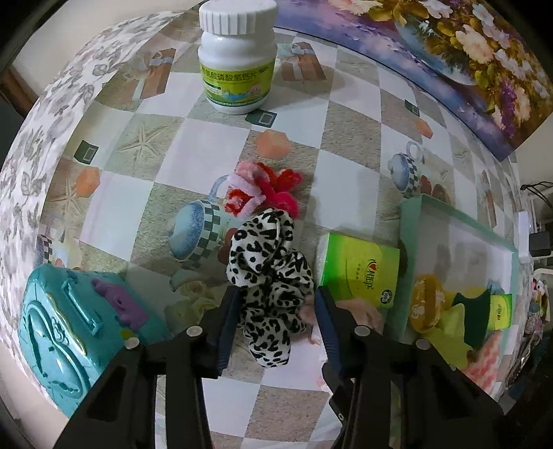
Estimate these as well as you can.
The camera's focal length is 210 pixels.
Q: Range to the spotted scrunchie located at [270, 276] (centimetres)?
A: 12.3 centimetres
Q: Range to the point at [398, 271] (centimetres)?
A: 15.1 centimetres
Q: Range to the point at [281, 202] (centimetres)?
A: 13.8 centimetres
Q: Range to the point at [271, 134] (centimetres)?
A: 16.5 centimetres
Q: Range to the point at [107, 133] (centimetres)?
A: 14.0 centimetres
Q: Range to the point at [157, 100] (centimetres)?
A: 15.5 centimetres
